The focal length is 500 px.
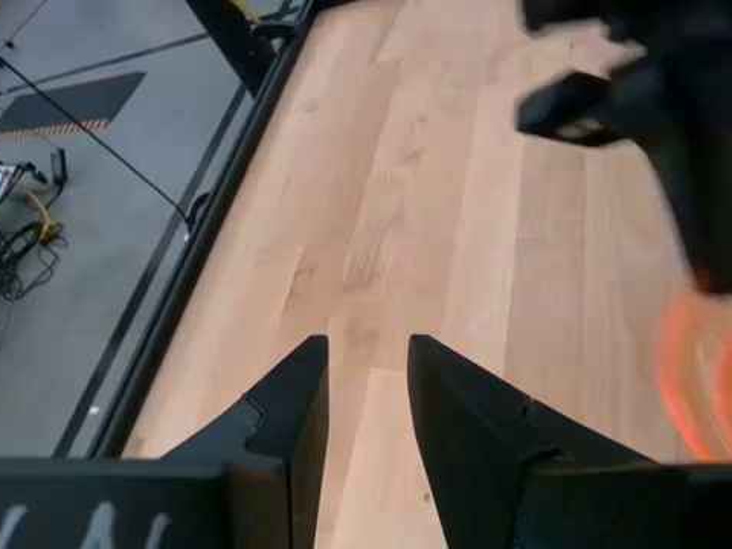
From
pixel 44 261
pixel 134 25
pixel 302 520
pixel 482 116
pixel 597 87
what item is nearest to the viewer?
pixel 302 520

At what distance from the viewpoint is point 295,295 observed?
43.5 centimetres

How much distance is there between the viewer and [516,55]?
20.11 inches

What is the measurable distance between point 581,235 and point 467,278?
0.284 feet

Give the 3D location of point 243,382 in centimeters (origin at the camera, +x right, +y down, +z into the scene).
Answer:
(-10.2, 8.9, 40.1)

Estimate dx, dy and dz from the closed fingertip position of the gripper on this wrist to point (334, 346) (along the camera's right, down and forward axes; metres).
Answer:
(-0.026, 0.037, 0.282)

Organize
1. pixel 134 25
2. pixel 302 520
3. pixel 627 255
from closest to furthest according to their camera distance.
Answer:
1. pixel 302 520
2. pixel 627 255
3. pixel 134 25

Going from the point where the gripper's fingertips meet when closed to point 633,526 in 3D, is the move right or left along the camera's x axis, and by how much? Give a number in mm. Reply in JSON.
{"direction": "right", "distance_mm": 22}

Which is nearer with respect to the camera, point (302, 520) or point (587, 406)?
point (302, 520)

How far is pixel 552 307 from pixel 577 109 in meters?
0.16

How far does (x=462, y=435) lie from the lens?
0.08 m

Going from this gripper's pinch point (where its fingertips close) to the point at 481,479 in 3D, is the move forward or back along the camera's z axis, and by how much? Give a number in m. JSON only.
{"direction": "back", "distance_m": 0.039}

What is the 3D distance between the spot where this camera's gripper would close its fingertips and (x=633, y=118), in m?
0.15

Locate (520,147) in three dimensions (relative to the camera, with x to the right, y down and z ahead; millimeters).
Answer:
(133, -110, 443)

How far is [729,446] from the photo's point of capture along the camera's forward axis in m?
0.28

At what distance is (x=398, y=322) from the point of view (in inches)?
15.19

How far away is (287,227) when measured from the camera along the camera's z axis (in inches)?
19.16

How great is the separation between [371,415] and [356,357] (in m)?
0.05

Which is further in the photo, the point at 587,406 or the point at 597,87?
the point at 587,406

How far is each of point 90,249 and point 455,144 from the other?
7.195ft

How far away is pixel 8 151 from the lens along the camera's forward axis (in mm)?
3105

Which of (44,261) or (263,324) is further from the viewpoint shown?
(44,261)

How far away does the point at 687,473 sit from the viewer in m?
0.04

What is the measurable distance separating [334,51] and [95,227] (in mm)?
2067

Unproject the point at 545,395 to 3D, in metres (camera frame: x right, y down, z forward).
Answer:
(0.112, 0.076, 0.320)

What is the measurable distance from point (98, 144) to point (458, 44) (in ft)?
9.07

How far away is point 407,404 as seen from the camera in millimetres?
346
